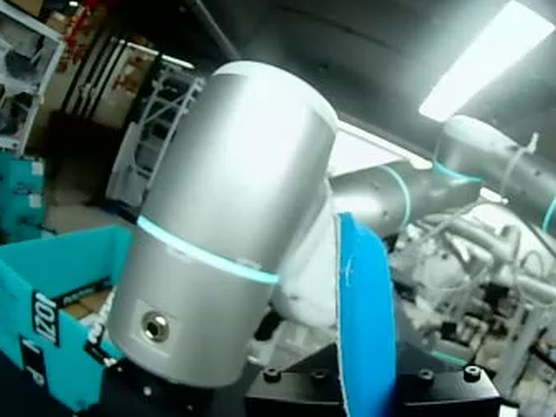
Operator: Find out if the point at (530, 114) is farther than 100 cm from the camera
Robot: Yes.
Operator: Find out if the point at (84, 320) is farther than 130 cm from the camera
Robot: No.
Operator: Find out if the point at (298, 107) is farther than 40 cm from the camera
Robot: No.
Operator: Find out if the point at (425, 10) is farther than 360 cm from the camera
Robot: No.
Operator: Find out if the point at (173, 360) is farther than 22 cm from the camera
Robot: No.
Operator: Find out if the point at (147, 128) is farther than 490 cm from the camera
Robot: No.
